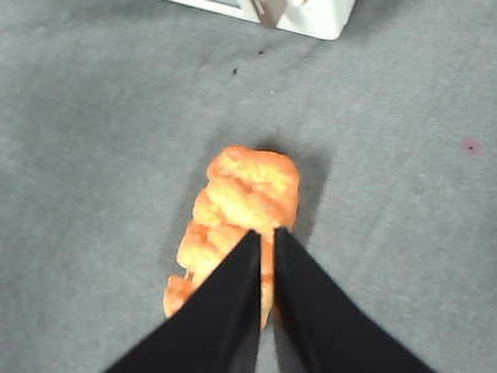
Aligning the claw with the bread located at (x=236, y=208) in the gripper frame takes 1.6 cm left and 8.5 cm down.
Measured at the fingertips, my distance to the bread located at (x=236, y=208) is 18.0 cm.
